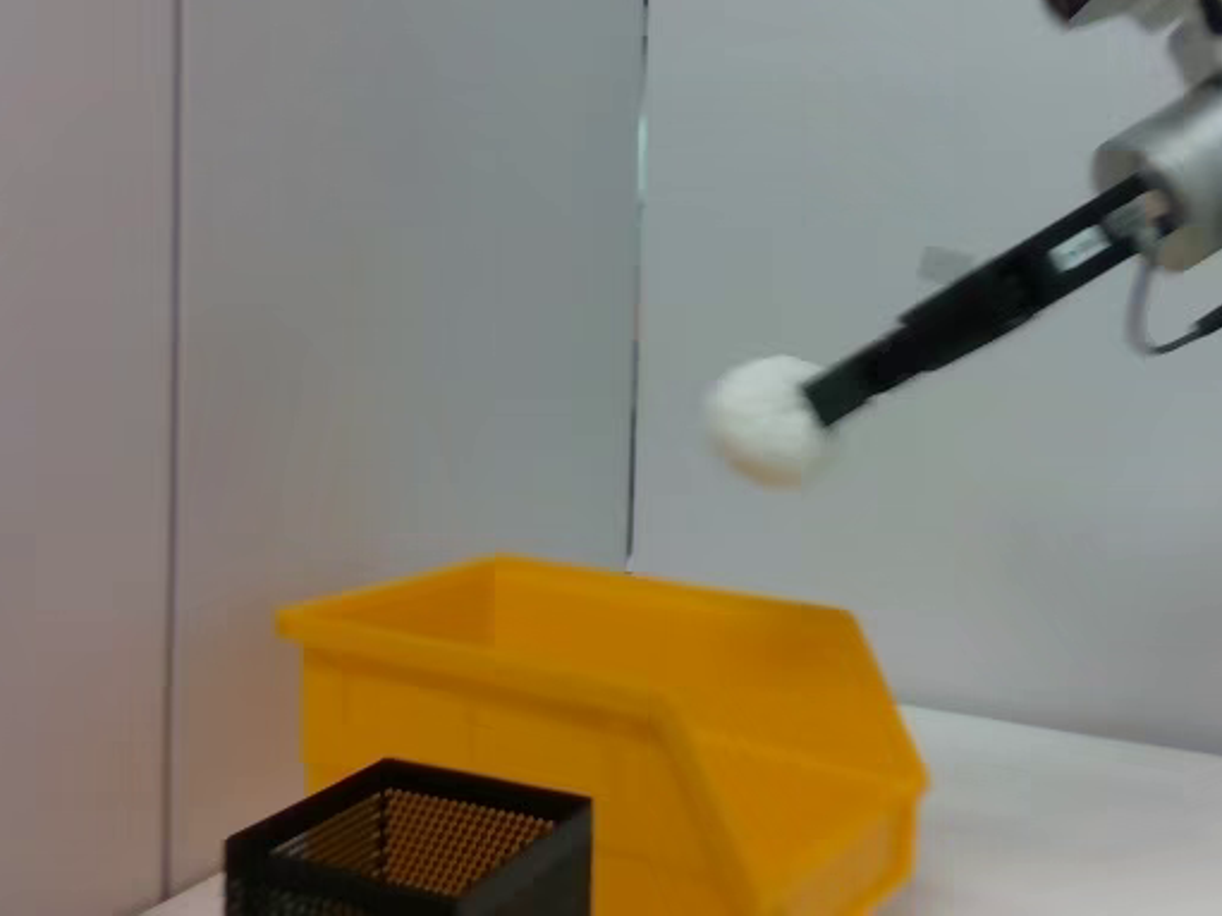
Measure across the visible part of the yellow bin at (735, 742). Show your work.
True size ≈ 23.8 cm
Edge pixels: (304, 694), (920, 795)
Size in pixels = √((920 − 304)² + (795 − 694)²) = 624 px
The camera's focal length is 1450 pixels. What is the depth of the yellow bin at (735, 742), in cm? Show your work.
Distance from the camera = focal length × true size / size in pixels = 1450 × 23.8 / 624 = 55.3 cm
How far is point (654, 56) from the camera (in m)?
0.932
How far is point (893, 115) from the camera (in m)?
0.876
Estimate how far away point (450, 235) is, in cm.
74.9
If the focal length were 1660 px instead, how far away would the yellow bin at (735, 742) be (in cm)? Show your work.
Distance from the camera = focal length × true size / size in pixels = 1660 × 23.8 / 624 = 63.3 cm
